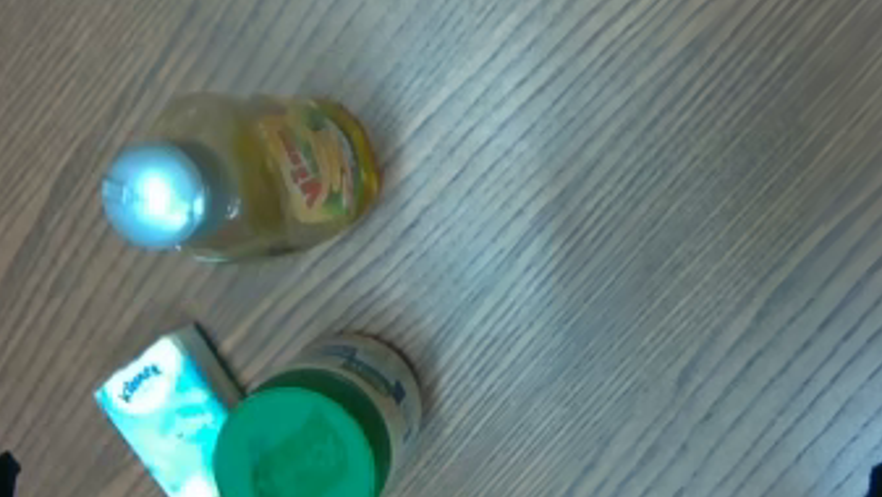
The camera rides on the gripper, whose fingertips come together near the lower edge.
Operator: to reach the jar lid at (297,472) do the jaws go right? Write 1 for yes and 0 for no.
Robot: 0
Operator: What is the forward (approach-axis) distance from the jaw tips to the jar lid at (297,472)? Give it in m.
Robot: 0.177
